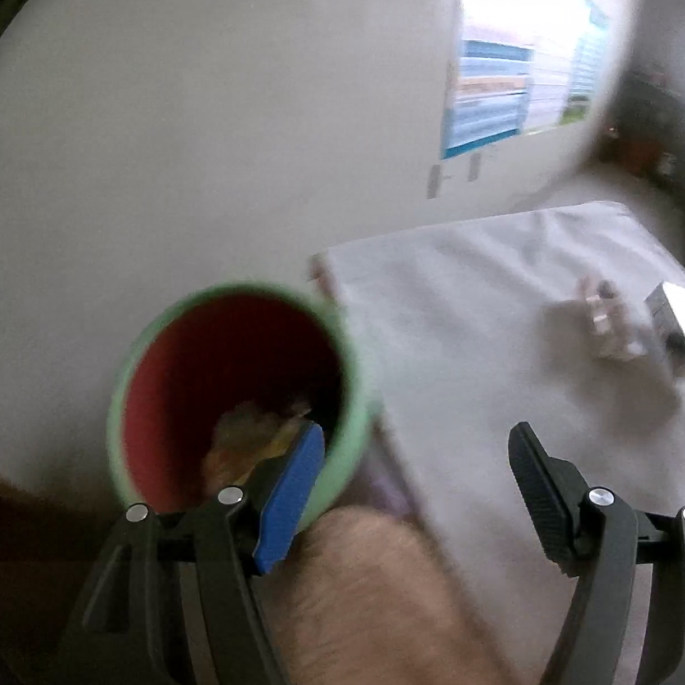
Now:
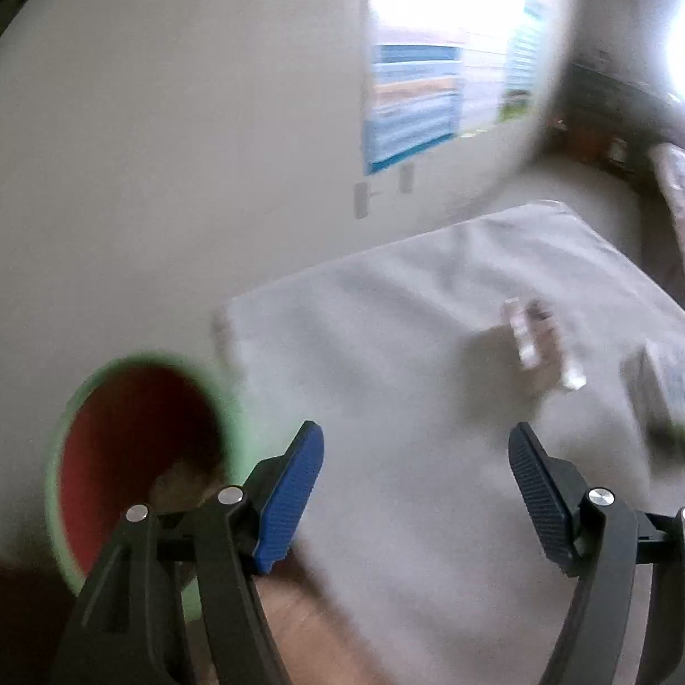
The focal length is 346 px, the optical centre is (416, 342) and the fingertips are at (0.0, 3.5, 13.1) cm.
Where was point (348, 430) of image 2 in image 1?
[446, 370]
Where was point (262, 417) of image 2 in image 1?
[370, 349]
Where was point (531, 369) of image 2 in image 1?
[603, 334]
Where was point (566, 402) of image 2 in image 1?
[627, 369]
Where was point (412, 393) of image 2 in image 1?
[501, 345]
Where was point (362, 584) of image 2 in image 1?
[459, 508]
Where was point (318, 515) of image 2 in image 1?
[419, 442]
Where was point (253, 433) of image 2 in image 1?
[362, 362]
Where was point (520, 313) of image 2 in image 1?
[593, 289]
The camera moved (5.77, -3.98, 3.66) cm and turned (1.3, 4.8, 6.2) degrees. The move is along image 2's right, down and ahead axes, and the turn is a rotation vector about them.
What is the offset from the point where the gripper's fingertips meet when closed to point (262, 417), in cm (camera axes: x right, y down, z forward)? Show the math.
In image 1: (370, 349)
Lens distortion: too large to triangulate
Estimated depth ≈ 25.3 cm
Right of the camera ≈ -12.3 cm
Down from the camera ≈ 6.0 cm
From the fingertips = (right, down, depth) − fingertips = (-12.3, 6.0, 25.3) − (0.0, 3.5, 13.1) = (-12.3, 2.5, 12.2) cm
Between the fingers? no
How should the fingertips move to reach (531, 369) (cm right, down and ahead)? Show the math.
In image 1: (603, 334)
Lens distortion: too large to triangulate
Estimated depth ≈ 27.7 cm
Right of the camera ≈ 9.6 cm
Down from the camera ≈ 2.2 cm
From the fingertips = (right, down, depth) − fingertips = (9.6, 2.2, 27.7) − (0.0, 3.5, 13.1) = (9.6, -1.3, 14.6) cm
Between the fingers? no
